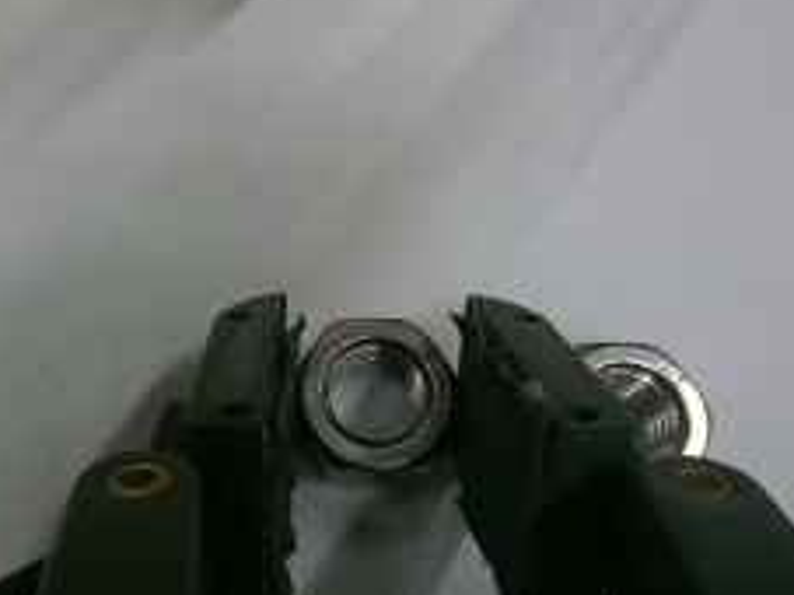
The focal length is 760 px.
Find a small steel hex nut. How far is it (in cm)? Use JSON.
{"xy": [369, 344], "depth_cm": 9.5}
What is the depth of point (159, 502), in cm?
6.3
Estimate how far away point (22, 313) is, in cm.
11.6
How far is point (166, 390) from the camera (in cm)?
11.2
